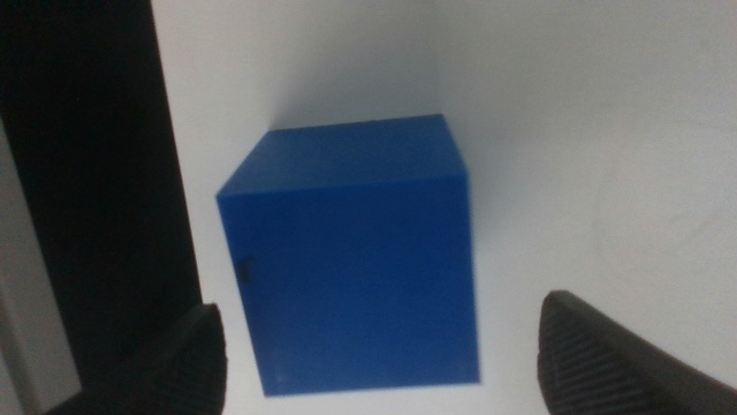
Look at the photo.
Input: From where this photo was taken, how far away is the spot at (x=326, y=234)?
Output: 4 in
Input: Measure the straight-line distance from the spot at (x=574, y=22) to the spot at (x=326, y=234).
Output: 4 in
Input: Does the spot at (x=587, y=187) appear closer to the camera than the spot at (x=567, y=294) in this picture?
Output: No
